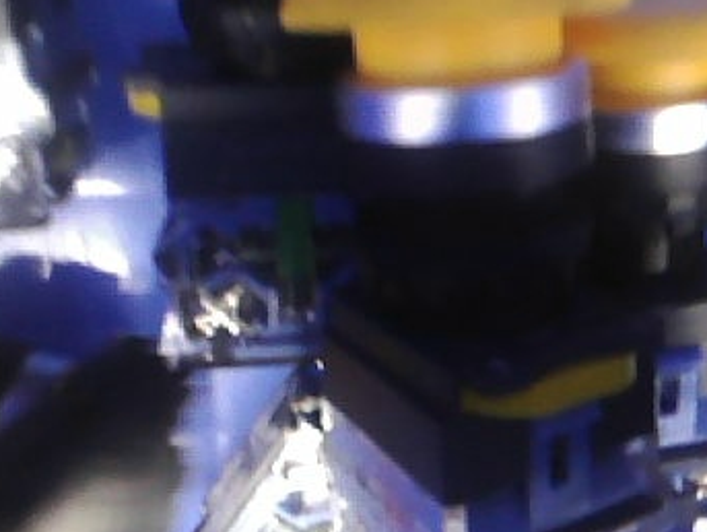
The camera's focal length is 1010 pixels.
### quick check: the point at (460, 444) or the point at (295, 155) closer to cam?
point at (460, 444)

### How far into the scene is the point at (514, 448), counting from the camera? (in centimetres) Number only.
10.3

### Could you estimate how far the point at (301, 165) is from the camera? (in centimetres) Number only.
12.6

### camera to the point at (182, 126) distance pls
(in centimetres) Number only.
12.5

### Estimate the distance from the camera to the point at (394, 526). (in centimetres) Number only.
11.5

